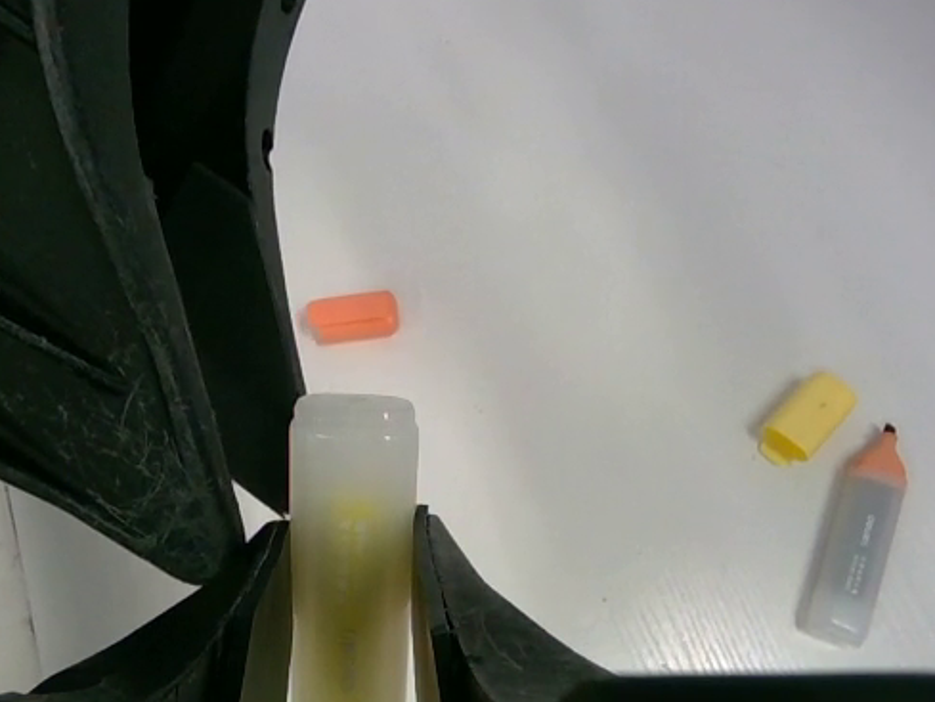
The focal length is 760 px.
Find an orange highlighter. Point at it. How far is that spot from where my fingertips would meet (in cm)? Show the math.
Where the fingertips would meet: at (353, 533), depth ≈ 14.9 cm
Orange highlighter: at (838, 607), depth ≈ 32.3 cm
Ahead = object depth − fingertip depth = 32.3 − 14.9 = 17.4 cm
Right of the fingertips ≈ 20.3 cm
Down from the fingertips ≈ 5.5 cm
Distance = √(ahead² + right² + down²) = √(17.4² + 20.3² + 5.5²) = 27.3 cm
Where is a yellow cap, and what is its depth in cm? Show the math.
Position in the image: (821, 402)
Edges: (770, 460), (840, 380)
Span in the image = √((840 − 770)² + (460 − 380)²) = 106 px
Actual span ≈ 4.7 cm
Depth = focal length × actual span / span in the image = 760 × 4.7 / 106 = 33.7 cm
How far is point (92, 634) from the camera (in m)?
0.35
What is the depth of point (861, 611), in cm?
32.1
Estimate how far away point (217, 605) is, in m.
0.10
